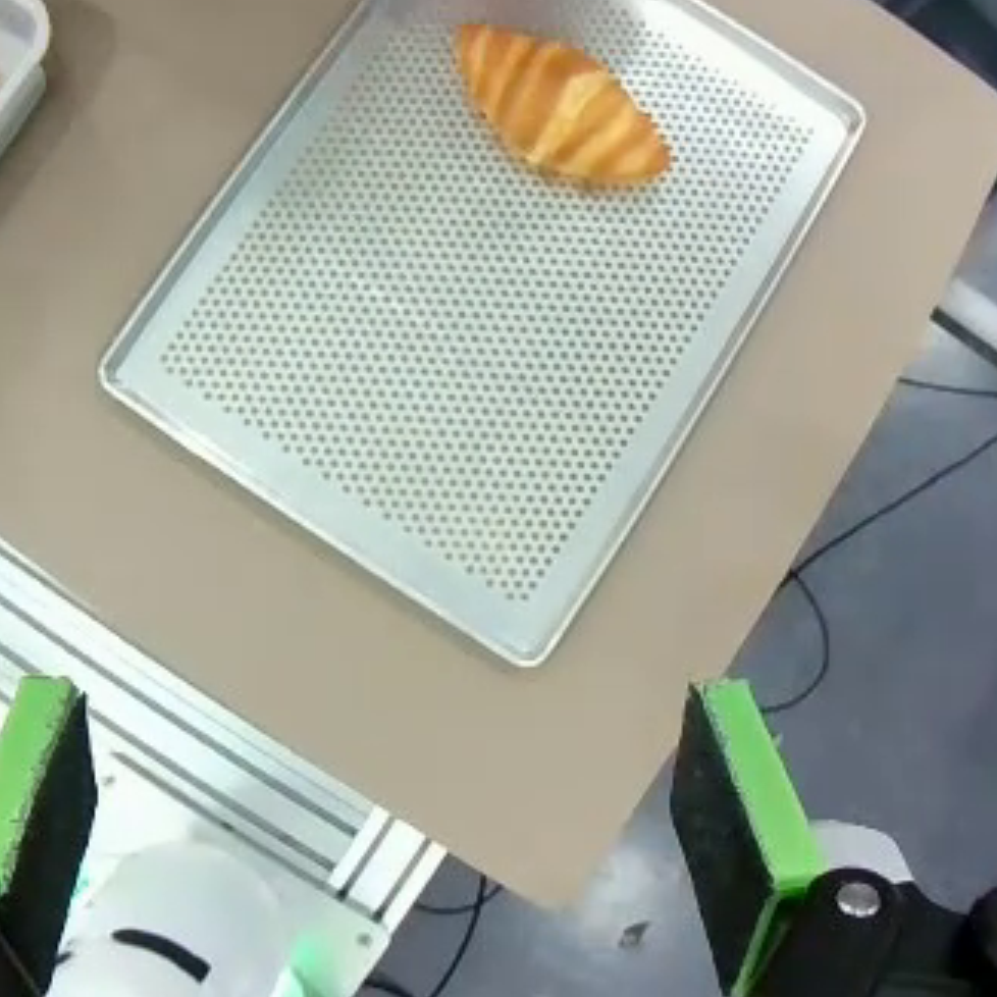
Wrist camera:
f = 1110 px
If a list named the golden croissant-shaped bread at 548,99 as the compact one and the perforated metal tray at 444,353 as the bulky one, would the list contain an error?
A: yes B: no
B
In a largest-first ranking, would it be wrong to place the golden croissant-shaped bread at 548,99 ahead of the perforated metal tray at 444,353?
A: yes B: no
A
